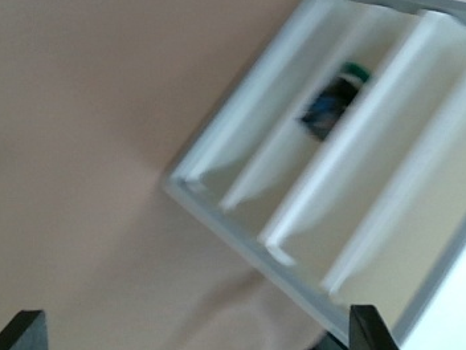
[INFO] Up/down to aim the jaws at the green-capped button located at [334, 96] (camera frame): up
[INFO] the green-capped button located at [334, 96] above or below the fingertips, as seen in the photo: above
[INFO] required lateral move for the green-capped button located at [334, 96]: right
